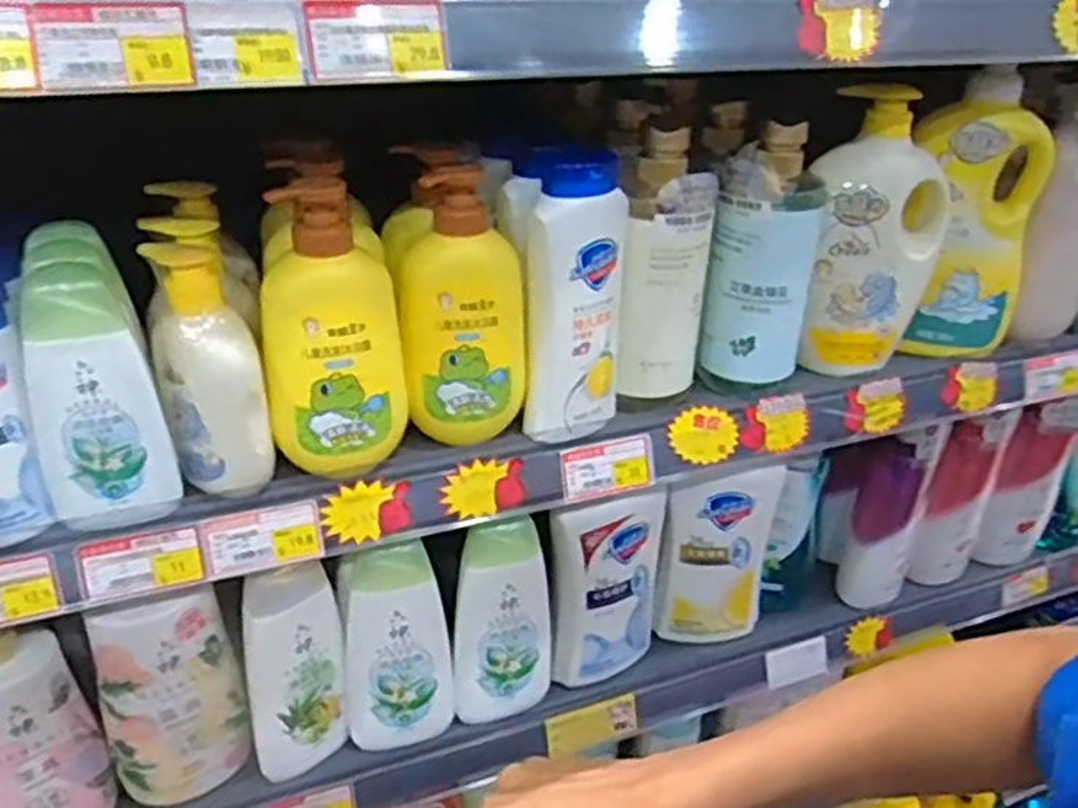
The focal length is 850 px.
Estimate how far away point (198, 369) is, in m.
0.501
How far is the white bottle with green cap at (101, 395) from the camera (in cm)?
50.2
